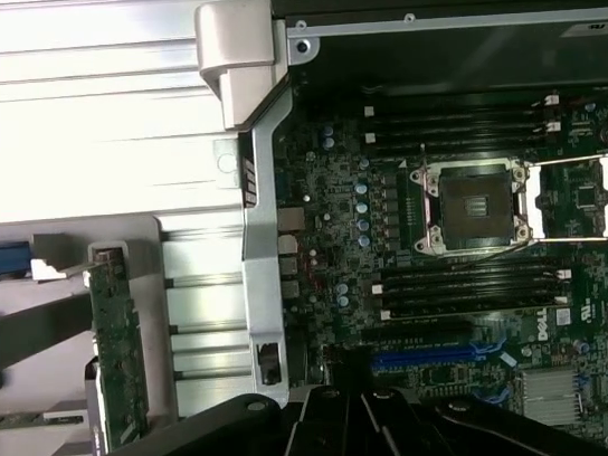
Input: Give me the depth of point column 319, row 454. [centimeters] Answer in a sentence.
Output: In this image, the depth of point column 319, row 454 is roughly 7.9 centimeters.
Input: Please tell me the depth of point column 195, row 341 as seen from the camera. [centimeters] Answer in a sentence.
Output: In this image, the depth of point column 195, row 341 is roughly 37.5 centimeters.
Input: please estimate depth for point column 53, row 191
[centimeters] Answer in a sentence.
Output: The distance from the camera to point column 53, row 191 is 37.7 centimeters.
